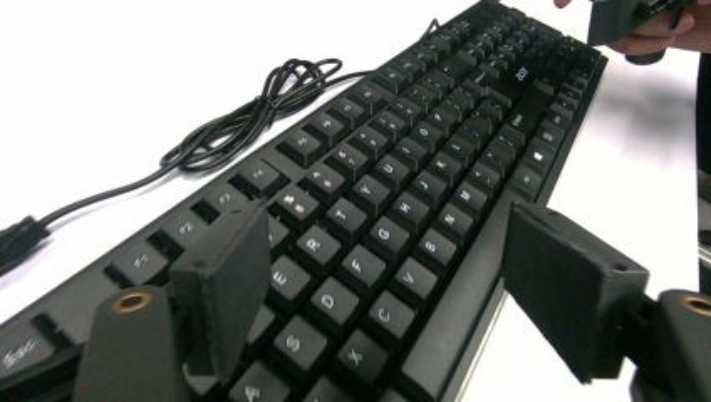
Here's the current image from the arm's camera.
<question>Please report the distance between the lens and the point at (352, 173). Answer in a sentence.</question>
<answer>The point at (352, 173) sits about 17.2 cm away.</answer>
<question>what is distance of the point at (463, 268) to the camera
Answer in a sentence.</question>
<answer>The depth is 15.3 cm.</answer>
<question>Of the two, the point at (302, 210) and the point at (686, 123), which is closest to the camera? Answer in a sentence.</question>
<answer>The point at (302, 210) sits closer.</answer>
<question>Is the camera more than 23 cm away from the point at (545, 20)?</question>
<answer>yes</answer>
